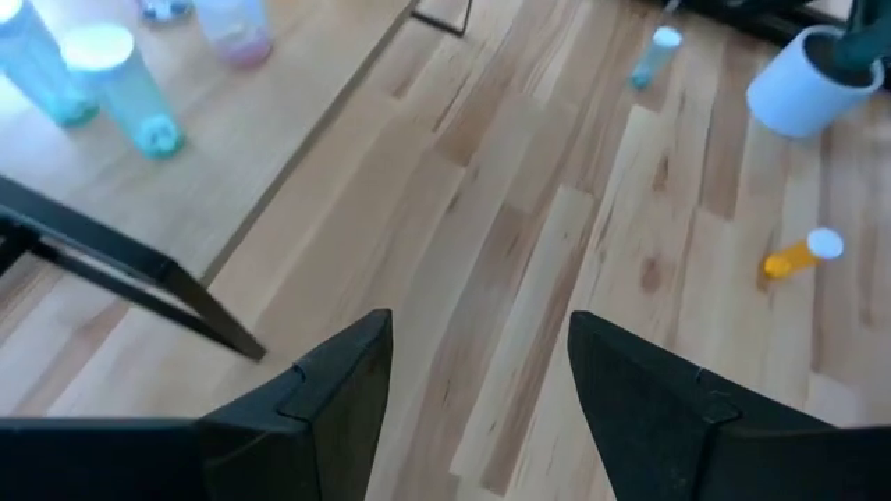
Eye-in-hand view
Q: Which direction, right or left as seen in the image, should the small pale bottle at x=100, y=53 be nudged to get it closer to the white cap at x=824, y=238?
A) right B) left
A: A
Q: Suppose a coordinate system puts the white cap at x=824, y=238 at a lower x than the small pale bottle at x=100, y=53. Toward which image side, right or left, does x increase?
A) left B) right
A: A
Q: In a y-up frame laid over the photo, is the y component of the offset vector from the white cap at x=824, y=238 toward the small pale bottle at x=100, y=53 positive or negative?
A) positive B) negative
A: A
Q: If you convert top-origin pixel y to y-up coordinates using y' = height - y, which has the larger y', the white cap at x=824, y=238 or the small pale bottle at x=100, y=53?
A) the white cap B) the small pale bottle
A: B
